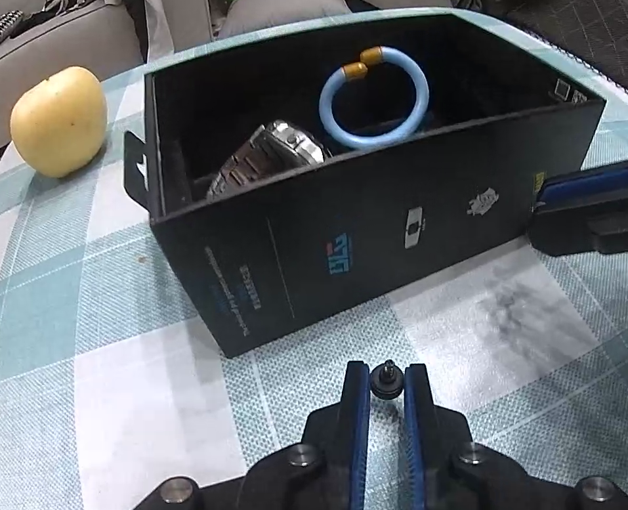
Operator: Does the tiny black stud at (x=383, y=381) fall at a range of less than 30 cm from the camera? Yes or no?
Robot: yes
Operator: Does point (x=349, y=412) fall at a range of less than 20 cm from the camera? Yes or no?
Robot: yes
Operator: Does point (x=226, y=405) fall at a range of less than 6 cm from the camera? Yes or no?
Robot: no
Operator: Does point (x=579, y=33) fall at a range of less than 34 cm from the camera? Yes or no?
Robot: no
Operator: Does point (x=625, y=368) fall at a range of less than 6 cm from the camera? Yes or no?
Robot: no
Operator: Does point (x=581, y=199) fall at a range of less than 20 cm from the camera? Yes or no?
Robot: yes
